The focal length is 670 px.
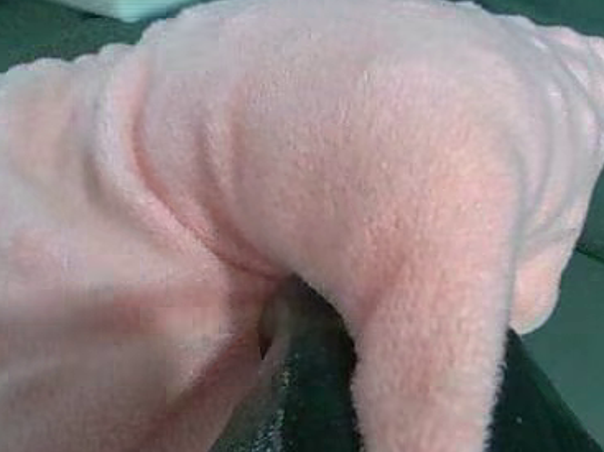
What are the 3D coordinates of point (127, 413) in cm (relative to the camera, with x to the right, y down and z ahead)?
(-2.5, 2.8, 9.9)

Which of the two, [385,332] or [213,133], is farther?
[213,133]

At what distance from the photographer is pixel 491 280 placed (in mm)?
63

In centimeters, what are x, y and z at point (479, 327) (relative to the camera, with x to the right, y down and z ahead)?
(1.7, 0.9, 6.1)

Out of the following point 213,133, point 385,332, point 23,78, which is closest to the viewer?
point 385,332

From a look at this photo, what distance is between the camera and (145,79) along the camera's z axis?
11.4 centimetres

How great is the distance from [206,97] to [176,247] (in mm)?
23

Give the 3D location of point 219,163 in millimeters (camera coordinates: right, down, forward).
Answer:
(-11, -9, 95)

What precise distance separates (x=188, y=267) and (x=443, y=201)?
0.167ft

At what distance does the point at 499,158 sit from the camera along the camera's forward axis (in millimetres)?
70

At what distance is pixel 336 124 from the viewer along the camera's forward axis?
0.254ft

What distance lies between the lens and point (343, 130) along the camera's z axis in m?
0.076

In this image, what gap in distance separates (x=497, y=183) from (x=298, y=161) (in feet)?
0.080

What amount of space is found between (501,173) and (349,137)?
0.056ft

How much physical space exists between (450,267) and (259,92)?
0.041 m

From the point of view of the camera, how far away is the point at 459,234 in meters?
0.064

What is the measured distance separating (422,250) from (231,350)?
0.158 ft

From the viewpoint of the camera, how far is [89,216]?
11.2cm

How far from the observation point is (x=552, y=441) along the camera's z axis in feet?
0.195

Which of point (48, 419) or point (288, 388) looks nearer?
point (288, 388)

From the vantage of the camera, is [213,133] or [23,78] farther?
[23,78]

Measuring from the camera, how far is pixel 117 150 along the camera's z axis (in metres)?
0.110

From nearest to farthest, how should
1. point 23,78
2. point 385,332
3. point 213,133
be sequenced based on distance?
point 385,332 < point 213,133 < point 23,78
